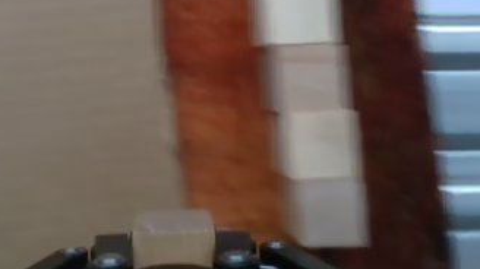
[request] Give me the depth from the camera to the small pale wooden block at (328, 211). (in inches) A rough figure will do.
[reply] Around 11 inches
